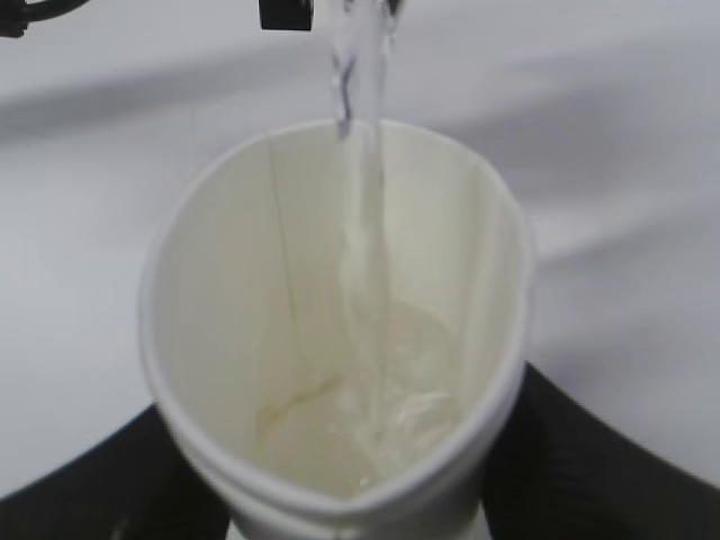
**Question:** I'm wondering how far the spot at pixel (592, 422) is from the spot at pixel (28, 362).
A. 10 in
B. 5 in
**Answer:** A. 10 in

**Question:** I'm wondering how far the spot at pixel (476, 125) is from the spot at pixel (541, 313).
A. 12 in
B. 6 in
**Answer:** B. 6 in

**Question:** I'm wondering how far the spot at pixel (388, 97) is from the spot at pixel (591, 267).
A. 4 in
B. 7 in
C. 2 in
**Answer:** B. 7 in

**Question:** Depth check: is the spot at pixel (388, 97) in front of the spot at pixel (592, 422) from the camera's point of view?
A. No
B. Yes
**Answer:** A. No

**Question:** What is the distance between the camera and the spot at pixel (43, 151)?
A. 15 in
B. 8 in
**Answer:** A. 15 in

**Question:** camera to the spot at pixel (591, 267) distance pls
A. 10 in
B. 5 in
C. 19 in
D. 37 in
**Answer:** A. 10 in

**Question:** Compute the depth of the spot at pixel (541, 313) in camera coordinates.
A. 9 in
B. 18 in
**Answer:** A. 9 in

